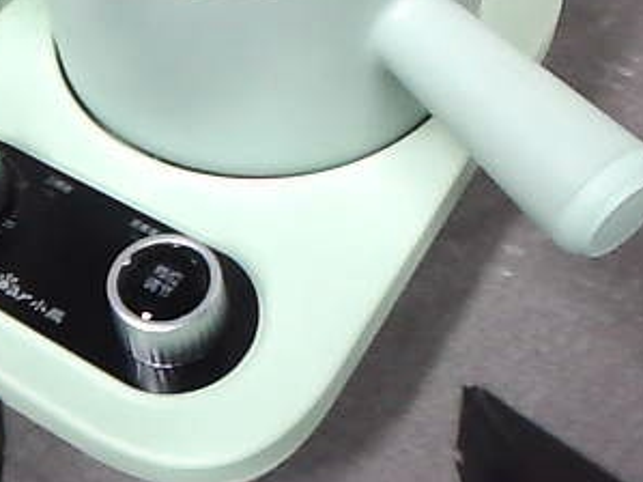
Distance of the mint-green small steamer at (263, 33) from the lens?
260mm

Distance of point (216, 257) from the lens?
292mm

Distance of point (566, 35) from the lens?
432mm

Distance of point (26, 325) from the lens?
280mm

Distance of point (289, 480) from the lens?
315mm

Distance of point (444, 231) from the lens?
372mm

